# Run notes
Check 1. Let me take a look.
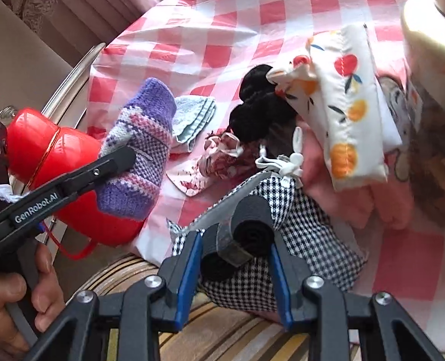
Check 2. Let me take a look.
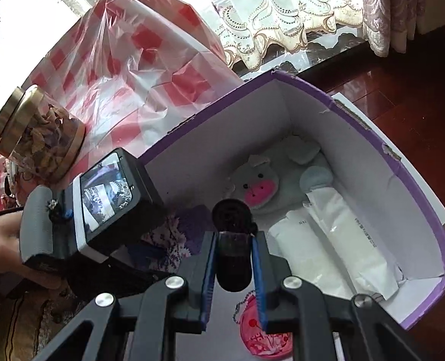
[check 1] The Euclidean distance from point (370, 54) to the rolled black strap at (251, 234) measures five inches.
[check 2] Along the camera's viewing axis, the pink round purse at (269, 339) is eight inches out.
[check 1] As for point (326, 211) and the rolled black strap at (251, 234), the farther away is point (326, 211).
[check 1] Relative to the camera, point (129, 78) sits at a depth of seventeen inches.
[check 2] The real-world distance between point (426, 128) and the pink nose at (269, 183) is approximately thirty-four inches.
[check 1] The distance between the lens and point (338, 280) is five inches.
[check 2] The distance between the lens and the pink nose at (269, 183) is eleven inches.
